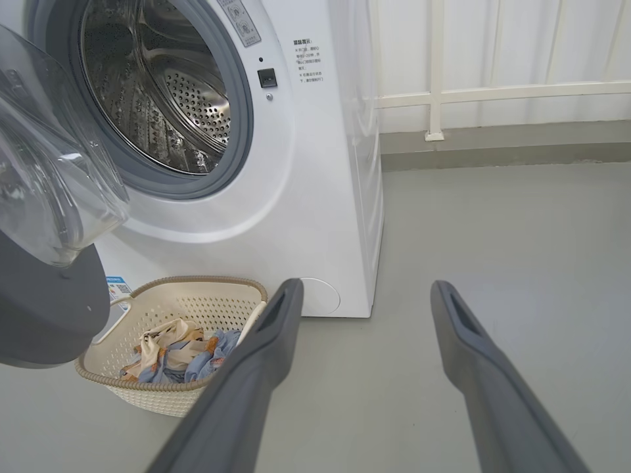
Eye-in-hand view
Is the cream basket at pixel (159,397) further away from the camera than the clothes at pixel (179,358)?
no
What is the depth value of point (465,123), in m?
1.191 m
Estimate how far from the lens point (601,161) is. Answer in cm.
96.8 cm
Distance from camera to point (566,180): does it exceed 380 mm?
yes
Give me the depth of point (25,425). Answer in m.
0.604 m
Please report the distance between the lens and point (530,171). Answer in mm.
1003 mm
